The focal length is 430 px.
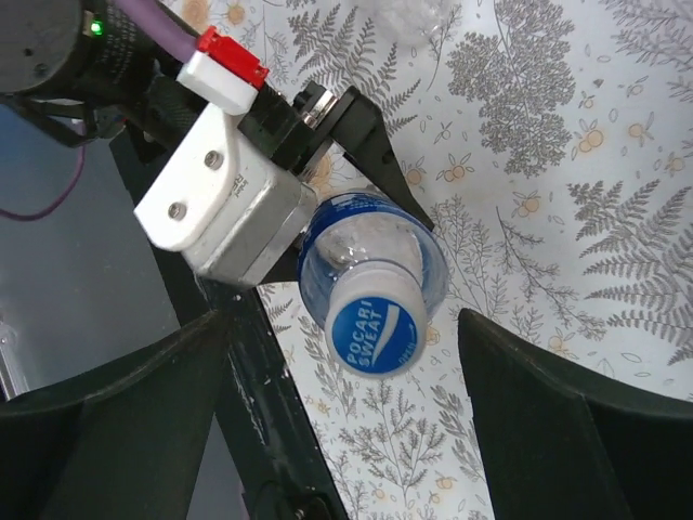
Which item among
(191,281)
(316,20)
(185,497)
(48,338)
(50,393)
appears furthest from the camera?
(48,338)

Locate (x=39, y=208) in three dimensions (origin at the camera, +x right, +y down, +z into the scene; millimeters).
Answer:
(-442, -81, 604)

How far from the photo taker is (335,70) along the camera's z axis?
37.5cm

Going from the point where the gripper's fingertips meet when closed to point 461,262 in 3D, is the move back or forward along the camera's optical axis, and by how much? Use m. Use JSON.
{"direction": "forward", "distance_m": 0.196}

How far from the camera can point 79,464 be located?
66 mm

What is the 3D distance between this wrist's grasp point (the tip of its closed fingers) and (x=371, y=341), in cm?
3.0

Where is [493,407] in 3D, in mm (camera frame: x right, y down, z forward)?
(39, 38, 113)

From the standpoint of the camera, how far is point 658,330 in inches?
11.42

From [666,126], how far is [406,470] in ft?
1.11

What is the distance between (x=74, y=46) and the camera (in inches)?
5.29

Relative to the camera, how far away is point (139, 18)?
10.5 centimetres

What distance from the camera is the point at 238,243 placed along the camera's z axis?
0.13m

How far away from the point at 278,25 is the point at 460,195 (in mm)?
236

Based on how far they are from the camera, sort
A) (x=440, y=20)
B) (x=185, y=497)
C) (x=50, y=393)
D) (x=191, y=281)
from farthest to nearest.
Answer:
(x=191, y=281)
(x=440, y=20)
(x=185, y=497)
(x=50, y=393)

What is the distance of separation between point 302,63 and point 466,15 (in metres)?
0.15

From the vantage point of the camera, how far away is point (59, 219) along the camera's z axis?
58.7 centimetres

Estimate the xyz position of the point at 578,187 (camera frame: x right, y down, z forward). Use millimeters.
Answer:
(166, -55, 302)

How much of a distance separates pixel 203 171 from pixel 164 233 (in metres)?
0.02

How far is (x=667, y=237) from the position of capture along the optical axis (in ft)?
0.93

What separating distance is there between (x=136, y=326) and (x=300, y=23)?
0.40 m

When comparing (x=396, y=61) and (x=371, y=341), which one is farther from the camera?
(x=396, y=61)

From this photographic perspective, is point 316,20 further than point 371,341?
Yes

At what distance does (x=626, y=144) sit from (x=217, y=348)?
0.975 ft

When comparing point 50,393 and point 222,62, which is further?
point 222,62

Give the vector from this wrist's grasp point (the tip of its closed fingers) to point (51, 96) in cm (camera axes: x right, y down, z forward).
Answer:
(-10.5, -8.0, 0.2)

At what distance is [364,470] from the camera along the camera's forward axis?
408mm

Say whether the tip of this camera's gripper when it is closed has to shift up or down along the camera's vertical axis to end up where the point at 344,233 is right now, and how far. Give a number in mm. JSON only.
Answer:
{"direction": "up", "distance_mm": 31}
